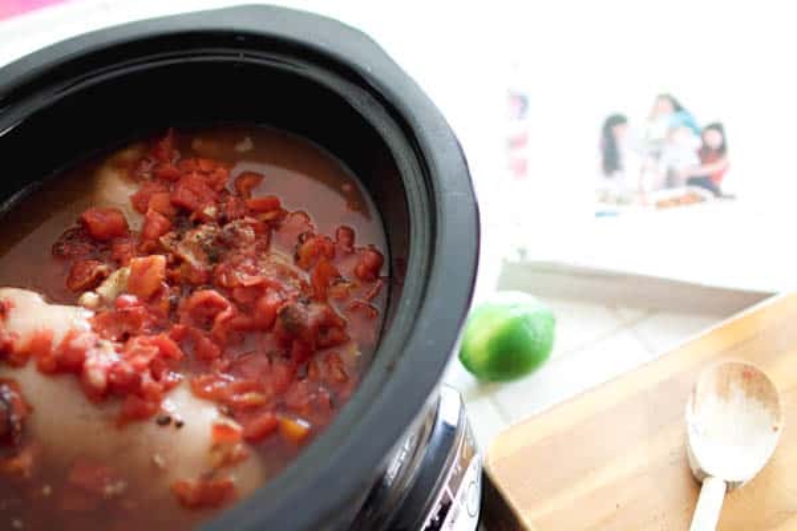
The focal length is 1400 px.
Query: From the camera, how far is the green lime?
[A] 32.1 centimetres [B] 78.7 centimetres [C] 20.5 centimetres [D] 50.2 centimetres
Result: B
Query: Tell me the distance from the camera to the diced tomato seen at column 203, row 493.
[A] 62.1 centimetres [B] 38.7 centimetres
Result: A
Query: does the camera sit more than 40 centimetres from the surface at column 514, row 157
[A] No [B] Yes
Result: B
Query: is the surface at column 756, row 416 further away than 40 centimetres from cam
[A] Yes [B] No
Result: A
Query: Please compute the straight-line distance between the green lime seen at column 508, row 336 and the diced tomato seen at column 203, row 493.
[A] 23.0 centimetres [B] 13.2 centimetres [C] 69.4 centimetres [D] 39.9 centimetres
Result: A
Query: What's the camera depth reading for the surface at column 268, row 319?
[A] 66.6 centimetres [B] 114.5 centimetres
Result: A
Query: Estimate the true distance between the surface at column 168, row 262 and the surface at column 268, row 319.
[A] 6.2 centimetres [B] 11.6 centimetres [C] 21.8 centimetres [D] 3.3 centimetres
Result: A
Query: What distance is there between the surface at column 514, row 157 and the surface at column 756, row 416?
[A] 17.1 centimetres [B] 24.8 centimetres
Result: B
